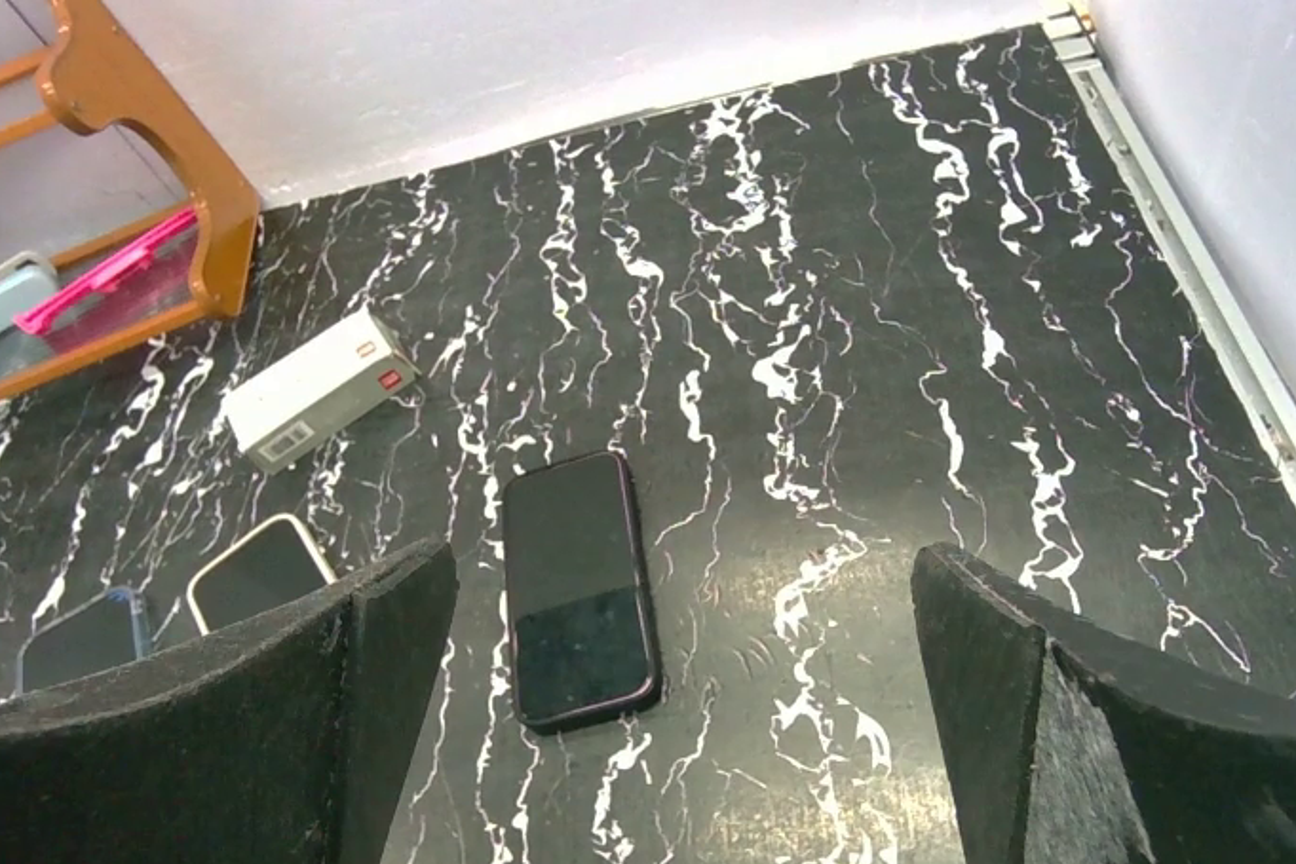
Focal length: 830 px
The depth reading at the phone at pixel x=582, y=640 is 41.9 cm.
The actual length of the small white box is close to 11.5 cm.
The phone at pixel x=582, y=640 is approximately 7.7 cm in width.
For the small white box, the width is 6.0 cm.
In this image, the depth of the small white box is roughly 51.8 cm.
